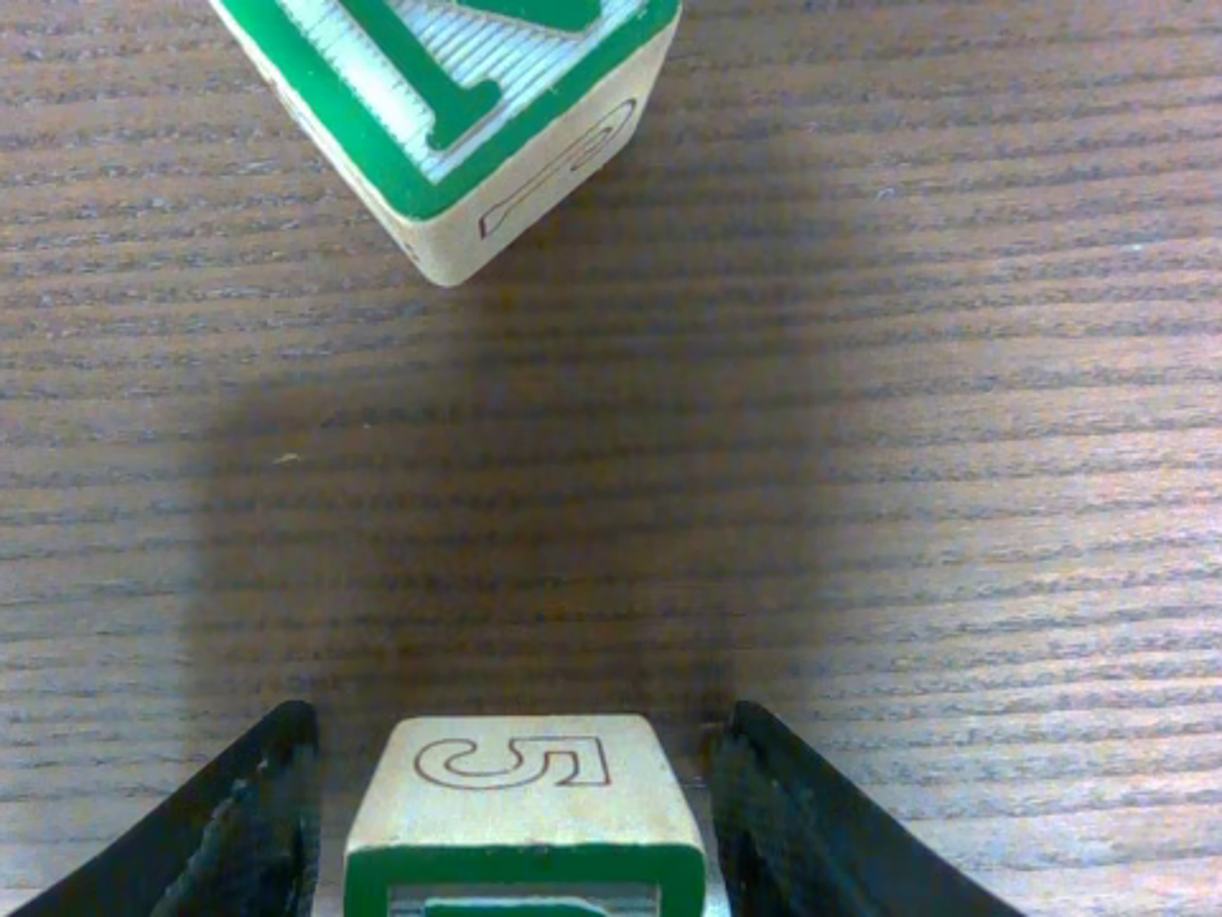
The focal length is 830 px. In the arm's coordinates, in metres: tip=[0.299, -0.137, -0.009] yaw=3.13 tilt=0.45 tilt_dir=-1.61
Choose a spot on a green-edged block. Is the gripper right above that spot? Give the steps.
Green-edged block: pixel (510, 813)
Where the gripper would land: (502, 751)
Error right in the picture ≈ 0.000 m
Error up in the picture ≈ 0.003 m
Picture right, in the arm's axes = (cos(yaw), sin(yaw)) = (cos(3.13), sin(3.13)) = (-1.000, 0.012)
Picture up, in the arm's axes = (-sin(yaw), cos(yaw)) = (-0.012, -1.000)
Move = error right · picture right + error up · picture up = 0.000 · (-1.000, 0.012) + 0.003 · (-0.012, -1.000) = (0.000, -0.003) m
New position = tip + move = (0.299, -0.137) + (0.000, -0.003) = (0.299, -0.140) m
Length of the move = √(0.000² + (-0.003)²) = 0.003 m
Lined up (within 0.02 m)? 0.003 < 0.02, so yes
